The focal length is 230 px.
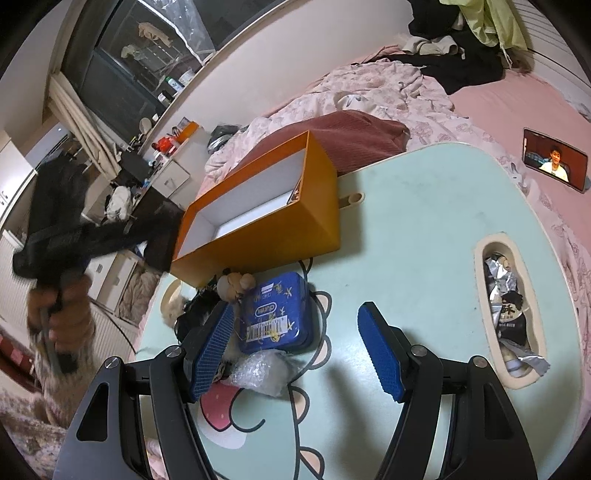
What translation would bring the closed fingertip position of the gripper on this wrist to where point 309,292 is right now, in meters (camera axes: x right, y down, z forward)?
(0.012, 0.003, 0.065)

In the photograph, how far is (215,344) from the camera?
0.287 ft

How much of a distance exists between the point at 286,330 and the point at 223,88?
151.0cm

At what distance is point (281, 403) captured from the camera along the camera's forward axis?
143 millimetres

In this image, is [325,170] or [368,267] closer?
[368,267]

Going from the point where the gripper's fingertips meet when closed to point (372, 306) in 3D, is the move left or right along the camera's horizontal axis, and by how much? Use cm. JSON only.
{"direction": "right", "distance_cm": 3.9}

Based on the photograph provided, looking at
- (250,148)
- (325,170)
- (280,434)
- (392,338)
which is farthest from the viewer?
(250,148)

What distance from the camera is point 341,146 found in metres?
0.26

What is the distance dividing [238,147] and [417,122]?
88.8cm

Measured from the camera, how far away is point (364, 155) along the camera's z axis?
9.88 inches

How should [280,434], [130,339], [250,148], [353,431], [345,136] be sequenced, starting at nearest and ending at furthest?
[353,431] < [280,434] < [345,136] < [250,148] < [130,339]

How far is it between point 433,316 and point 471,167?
0.478ft

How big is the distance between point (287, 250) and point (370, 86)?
0.79 m

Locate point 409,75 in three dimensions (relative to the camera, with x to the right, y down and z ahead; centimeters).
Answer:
(42.0, -62.3, 56.5)

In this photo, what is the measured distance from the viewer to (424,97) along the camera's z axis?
0.48 metres

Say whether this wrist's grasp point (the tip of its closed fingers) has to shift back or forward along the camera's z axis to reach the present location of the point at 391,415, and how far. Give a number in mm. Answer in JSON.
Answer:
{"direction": "back", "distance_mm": 31}

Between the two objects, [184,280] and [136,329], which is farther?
[136,329]

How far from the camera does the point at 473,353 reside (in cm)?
9.0

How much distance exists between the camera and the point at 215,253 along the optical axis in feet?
0.73

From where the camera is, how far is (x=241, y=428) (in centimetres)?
14.4

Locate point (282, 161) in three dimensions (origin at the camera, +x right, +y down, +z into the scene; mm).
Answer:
(-14, -106, 268)

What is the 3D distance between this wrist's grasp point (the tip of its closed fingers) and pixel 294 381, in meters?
0.07

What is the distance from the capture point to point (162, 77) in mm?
1135

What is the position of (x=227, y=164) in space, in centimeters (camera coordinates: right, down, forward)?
(-31.9, -39.9, 101.7)

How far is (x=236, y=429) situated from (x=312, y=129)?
37.6 cm

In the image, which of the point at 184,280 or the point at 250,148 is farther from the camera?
the point at 250,148

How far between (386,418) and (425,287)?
0.09 metres
